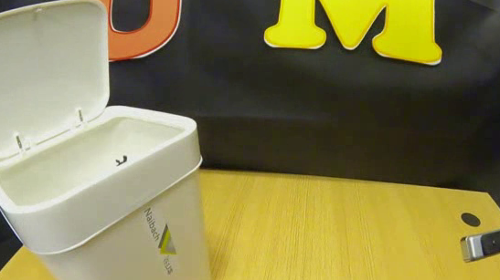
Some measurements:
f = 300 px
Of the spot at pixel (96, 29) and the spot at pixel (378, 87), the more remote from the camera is the spot at pixel (378, 87).
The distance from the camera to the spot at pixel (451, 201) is 57 centimeters.
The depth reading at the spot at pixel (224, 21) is 50 centimeters.
